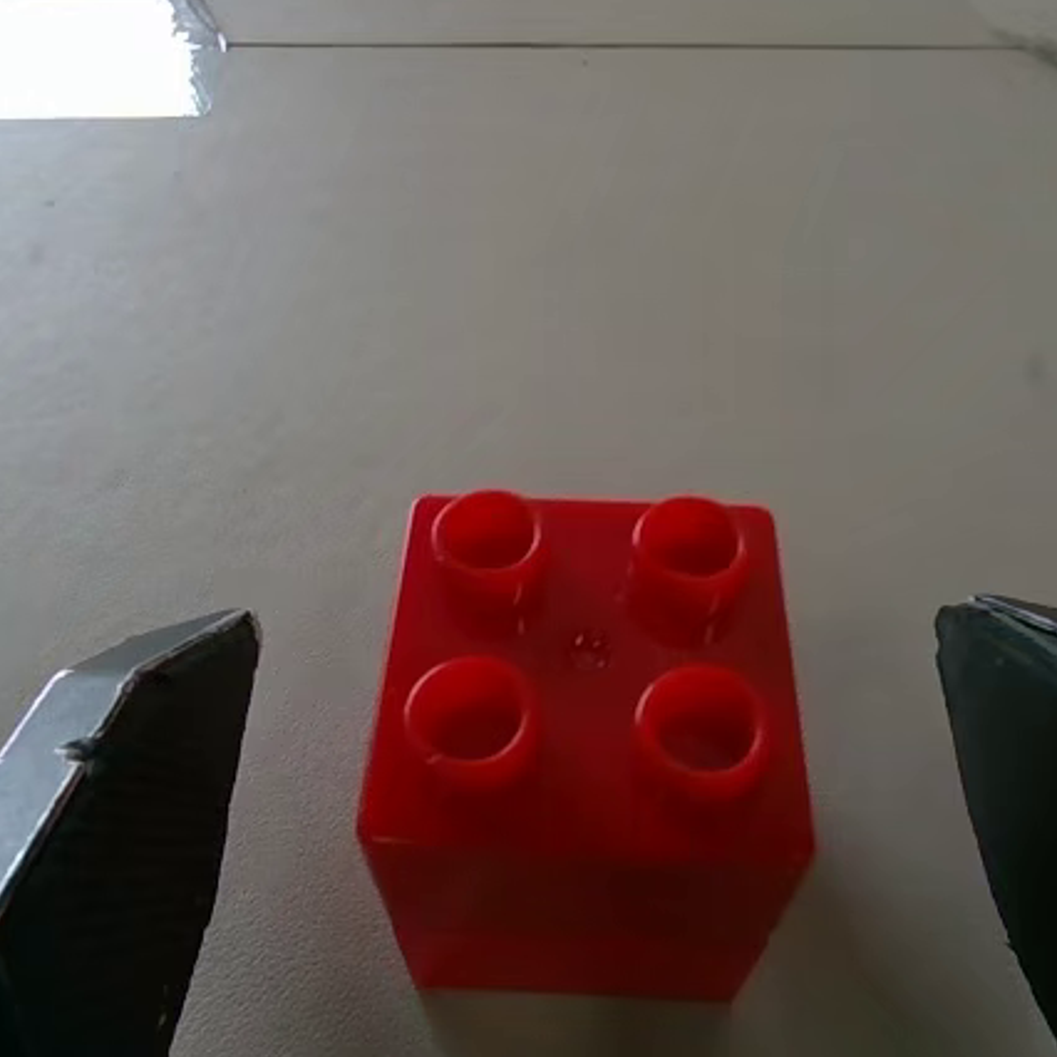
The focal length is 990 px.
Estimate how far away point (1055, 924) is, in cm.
7.6
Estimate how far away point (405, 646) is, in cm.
8.7
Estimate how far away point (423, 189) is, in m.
0.177
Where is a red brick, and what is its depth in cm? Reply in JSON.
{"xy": [586, 740], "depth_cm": 8.4}
